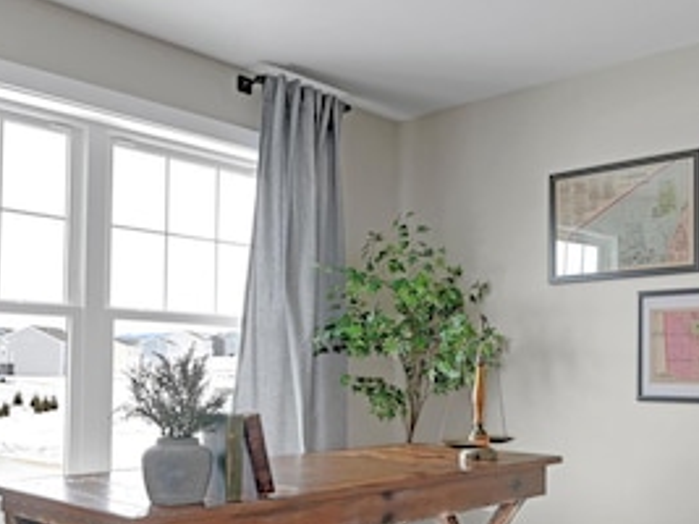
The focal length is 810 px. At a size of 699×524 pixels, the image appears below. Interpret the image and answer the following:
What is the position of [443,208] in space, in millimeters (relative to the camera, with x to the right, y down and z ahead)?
(531, -279, 4436)

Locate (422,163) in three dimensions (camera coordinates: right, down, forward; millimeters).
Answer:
(433, -527, 4592)

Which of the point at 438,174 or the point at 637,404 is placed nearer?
the point at 637,404

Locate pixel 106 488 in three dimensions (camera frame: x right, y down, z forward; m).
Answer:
(-0.60, 0.59, 2.16)

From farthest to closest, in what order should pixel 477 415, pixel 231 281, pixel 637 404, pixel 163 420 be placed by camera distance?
1. pixel 231 281
2. pixel 637 404
3. pixel 477 415
4. pixel 163 420

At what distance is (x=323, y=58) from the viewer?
395 centimetres

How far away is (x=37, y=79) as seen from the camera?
3455 mm

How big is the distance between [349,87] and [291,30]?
2.39 feet

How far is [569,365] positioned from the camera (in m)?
3.72

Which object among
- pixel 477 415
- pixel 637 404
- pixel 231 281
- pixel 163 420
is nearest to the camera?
pixel 163 420

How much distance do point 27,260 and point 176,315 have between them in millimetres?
643

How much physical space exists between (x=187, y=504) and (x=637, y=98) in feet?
8.98

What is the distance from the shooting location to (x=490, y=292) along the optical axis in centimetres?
413

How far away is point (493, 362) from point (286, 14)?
182 cm

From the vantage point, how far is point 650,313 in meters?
3.41

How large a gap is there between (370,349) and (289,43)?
4.58ft

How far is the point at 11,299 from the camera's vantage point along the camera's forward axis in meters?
3.42

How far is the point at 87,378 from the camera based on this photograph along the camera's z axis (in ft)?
11.6

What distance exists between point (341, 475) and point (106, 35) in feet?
7.33

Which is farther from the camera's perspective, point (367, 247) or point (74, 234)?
point (367, 247)

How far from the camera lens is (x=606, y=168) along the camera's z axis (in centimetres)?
367

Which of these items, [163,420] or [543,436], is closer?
[163,420]

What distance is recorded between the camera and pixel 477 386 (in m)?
2.71
